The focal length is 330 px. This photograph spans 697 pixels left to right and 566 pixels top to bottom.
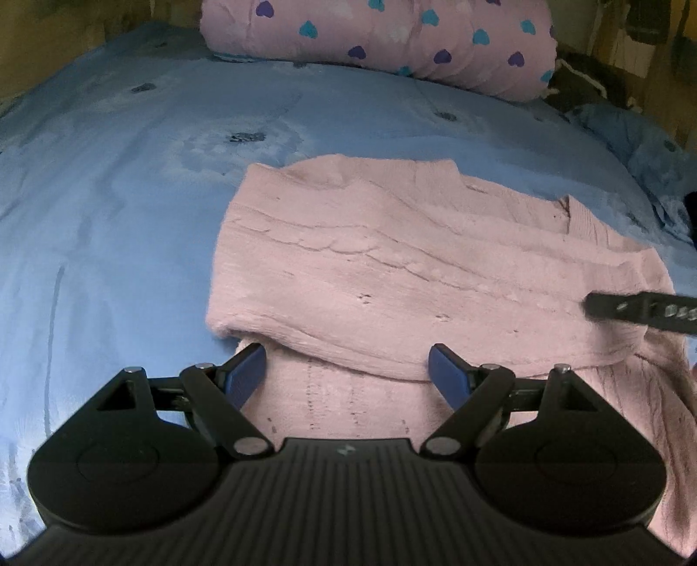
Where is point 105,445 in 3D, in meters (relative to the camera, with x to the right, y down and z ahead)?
(-0.053, 0.037, 0.048)

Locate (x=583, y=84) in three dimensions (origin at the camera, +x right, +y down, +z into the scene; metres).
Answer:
(0.833, -0.675, 0.783)

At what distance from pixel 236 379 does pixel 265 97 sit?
1.590ft

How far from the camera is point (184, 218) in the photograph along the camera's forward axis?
0.802 feet

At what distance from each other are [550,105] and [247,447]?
46.80 inches

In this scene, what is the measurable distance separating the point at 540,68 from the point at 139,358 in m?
0.906

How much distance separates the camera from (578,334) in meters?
0.199

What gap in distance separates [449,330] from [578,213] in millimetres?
269

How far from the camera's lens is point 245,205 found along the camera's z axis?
234 mm

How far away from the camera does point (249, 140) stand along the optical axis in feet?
1.127

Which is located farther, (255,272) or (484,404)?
(255,272)

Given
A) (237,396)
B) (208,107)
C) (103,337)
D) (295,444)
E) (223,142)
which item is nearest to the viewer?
(295,444)

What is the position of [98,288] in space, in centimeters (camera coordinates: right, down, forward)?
(-18.4, 1.1, 18.7)

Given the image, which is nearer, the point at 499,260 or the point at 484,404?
the point at 484,404

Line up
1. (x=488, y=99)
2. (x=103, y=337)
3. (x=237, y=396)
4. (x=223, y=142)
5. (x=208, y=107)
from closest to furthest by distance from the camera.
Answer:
(x=237, y=396) → (x=103, y=337) → (x=223, y=142) → (x=208, y=107) → (x=488, y=99)

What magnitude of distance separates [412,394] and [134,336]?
0.563 feet

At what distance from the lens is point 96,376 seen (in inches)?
5.63

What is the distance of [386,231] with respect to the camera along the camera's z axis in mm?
220

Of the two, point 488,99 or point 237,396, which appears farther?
point 488,99

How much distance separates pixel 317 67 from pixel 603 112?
2.847ft

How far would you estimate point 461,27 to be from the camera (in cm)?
53.2

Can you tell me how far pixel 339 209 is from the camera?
229 mm

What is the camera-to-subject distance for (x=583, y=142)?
61.8cm
